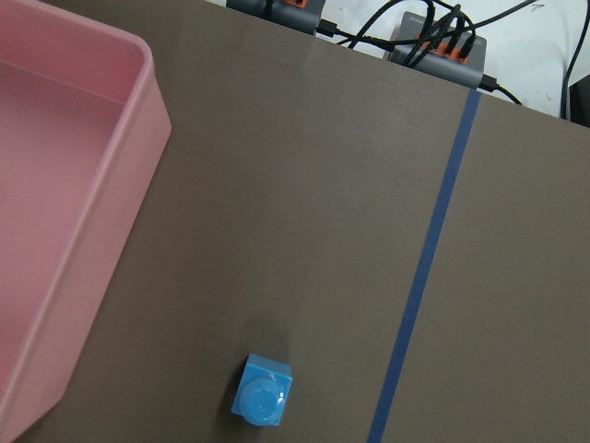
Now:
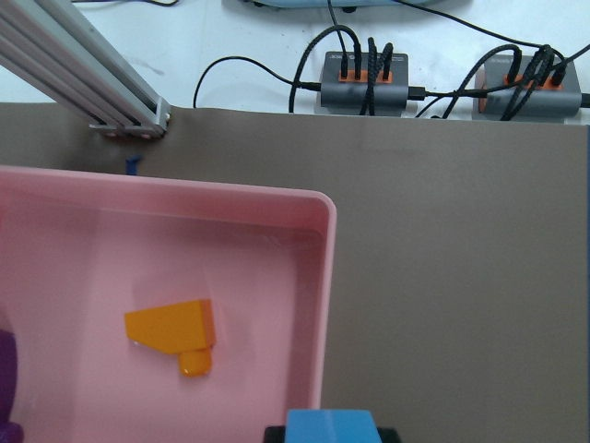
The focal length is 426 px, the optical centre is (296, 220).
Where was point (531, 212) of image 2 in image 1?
[391, 159]
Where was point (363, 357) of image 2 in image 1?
[177, 265]
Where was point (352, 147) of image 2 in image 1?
[229, 43]
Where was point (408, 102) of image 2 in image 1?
[317, 36]
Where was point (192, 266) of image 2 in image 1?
[11, 123]
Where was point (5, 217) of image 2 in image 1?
out of view
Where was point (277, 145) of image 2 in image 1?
[148, 18]
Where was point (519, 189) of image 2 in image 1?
[386, 133]
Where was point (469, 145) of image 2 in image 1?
[350, 76]
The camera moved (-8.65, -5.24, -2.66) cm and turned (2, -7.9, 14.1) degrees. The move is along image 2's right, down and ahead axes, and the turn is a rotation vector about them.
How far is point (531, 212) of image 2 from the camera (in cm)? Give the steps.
Match in image 1: (391, 159)
Lens distortion: small
With the camera's turn undone = (391, 159) rotated by (-2, 7.9, -14.1) degrees = (437, 143)
Parallax in x = 437 − 531 = -94 px
Pixels from centre = 437 − 296 = 141 px
Depth = (focal length × move right − pixels from centre × move ahead) ÷ parallax = (426 × (-8.65) − 141 × (-2.66)) ÷ (-94) = (-3684.9 − (-375.06)) ÷ (-94) = -3309.84 ÷ (-94) = 35.2 cm
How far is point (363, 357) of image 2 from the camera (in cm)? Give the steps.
Match in image 1: (177, 265)
Lens distortion: small
With the camera's turn undone = (177, 265) rotated by (-2, 7.9, -14.1) degrees = (253, 299)
Parallax in x = 253 − 363 = -110 px
Pixels from centre = 253 − 296 = -43 px
Depth = (focal length × move right − pixels from centre × move ahead) ÷ parallax = (426 × (-8.65) − (-43) × (-2.66)) ÷ (-110) = (-3684.9 − 114.38) ÷ (-110) = -3799.28 ÷ (-110) = 34.5 cm
